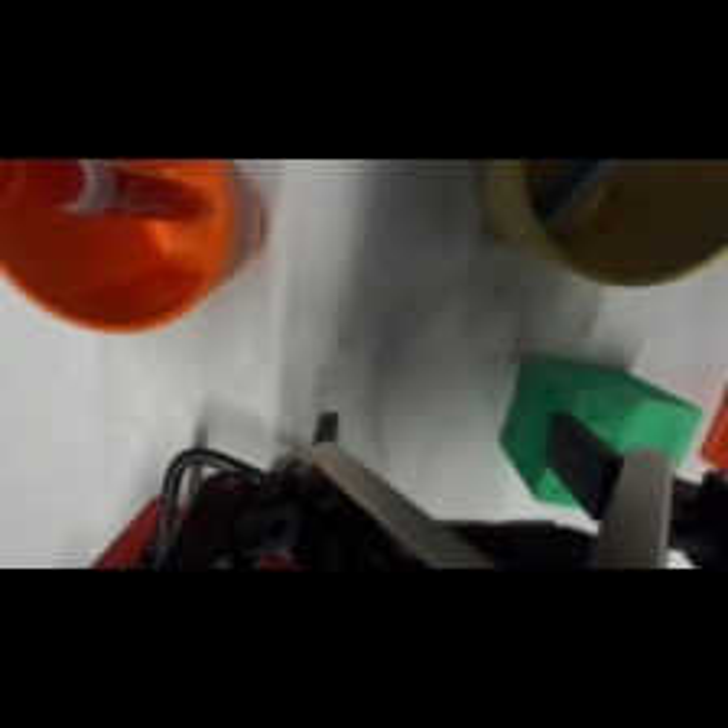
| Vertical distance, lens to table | 202 mm |
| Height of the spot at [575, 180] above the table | 31 mm |
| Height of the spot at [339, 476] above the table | 117 mm |
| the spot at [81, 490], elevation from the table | 0 mm |
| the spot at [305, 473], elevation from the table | 109 mm |
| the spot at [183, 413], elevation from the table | 0 mm |
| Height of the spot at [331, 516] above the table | 122 mm |
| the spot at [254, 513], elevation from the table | 119 mm |
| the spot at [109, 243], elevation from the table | 27 mm |
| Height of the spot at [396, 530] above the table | 137 mm |
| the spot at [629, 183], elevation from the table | 17 mm |
